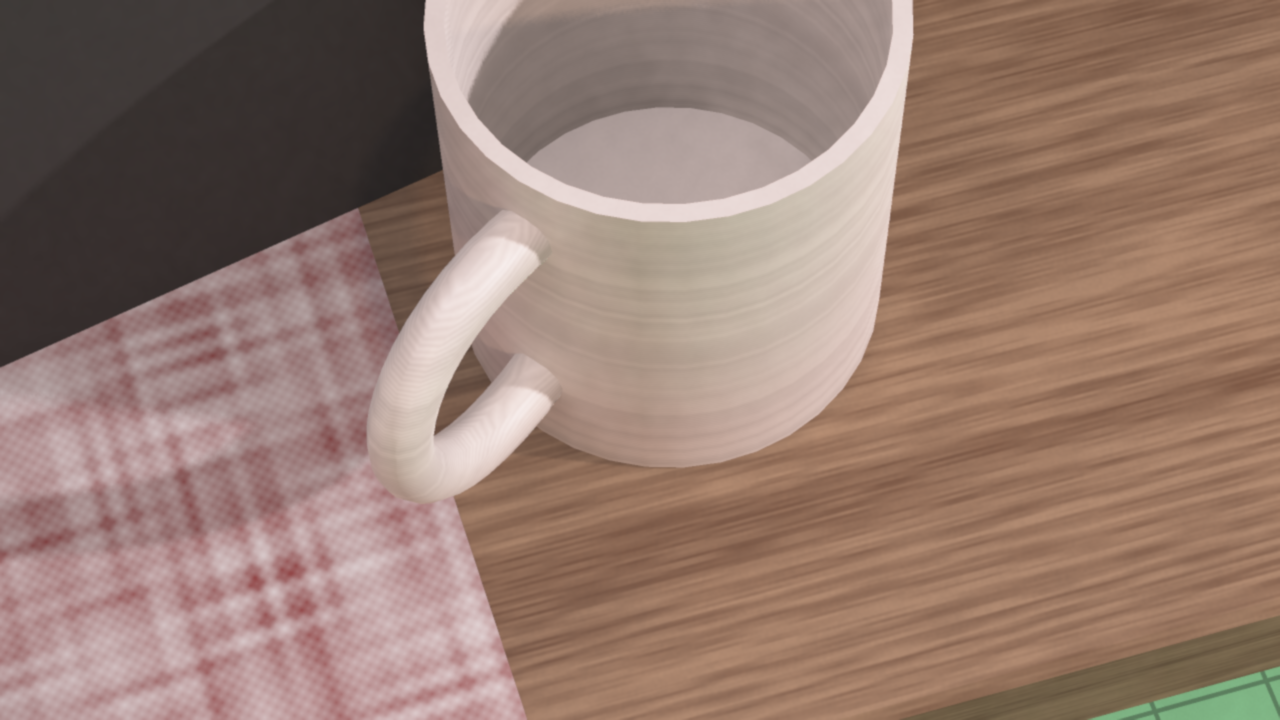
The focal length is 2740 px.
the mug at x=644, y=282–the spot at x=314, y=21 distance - 2.9 inches
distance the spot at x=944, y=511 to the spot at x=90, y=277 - 5.8 inches
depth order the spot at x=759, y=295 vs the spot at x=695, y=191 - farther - the spot at x=695, y=191
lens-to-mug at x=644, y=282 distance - 15.9 inches
